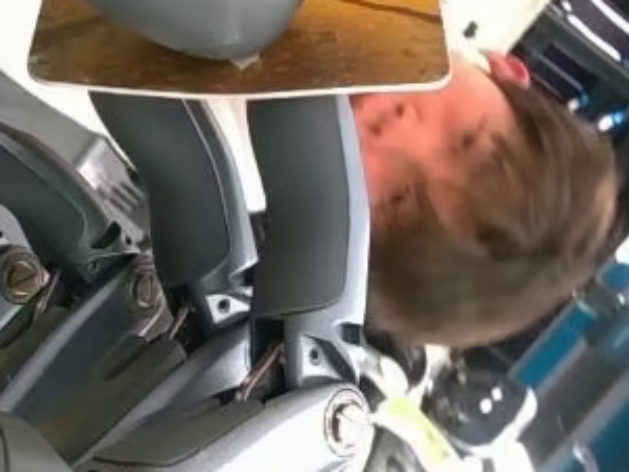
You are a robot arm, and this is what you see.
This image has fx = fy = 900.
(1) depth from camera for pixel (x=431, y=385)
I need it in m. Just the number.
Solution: 1.924
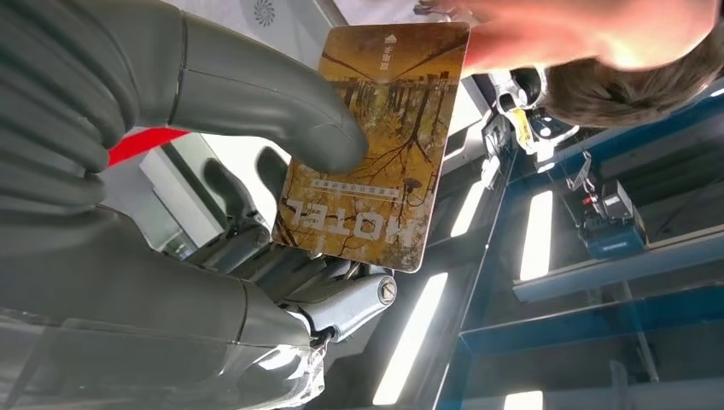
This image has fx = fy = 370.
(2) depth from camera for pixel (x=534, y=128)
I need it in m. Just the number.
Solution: 1.787
